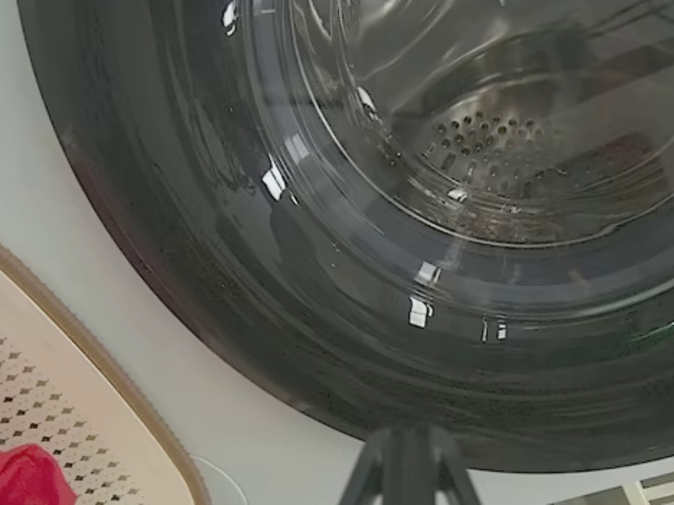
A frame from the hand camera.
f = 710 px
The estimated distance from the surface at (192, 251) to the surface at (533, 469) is 24.9 centimetres.
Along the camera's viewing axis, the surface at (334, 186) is 44.6 centimetres out.
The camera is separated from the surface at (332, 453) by 49.0 centimetres.
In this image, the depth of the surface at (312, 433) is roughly 49.1 centimetres.
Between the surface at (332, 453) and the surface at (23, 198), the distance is 26.7 centimetres.
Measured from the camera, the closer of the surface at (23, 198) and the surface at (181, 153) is the surface at (181, 153).
